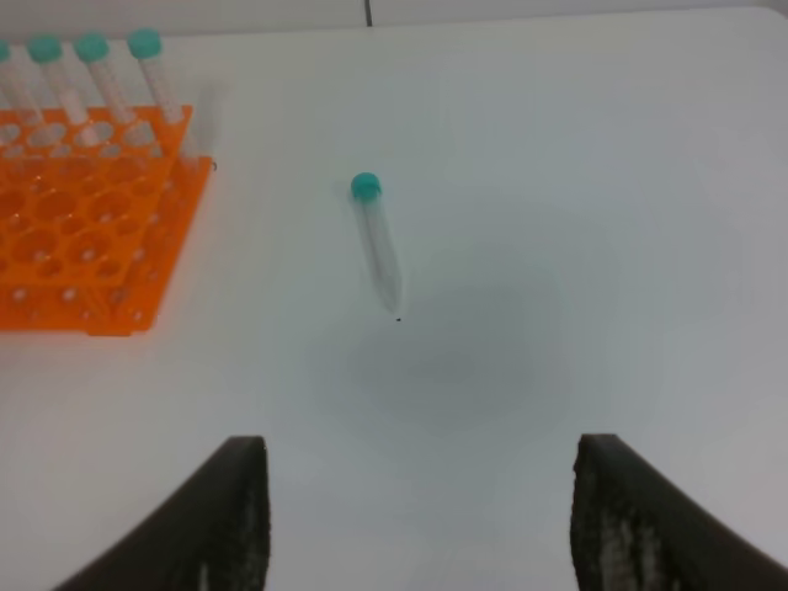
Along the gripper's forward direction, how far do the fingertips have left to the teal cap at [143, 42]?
40.6 centimetres.
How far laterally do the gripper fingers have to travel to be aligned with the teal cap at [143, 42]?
Left: 16.1 centimetres.
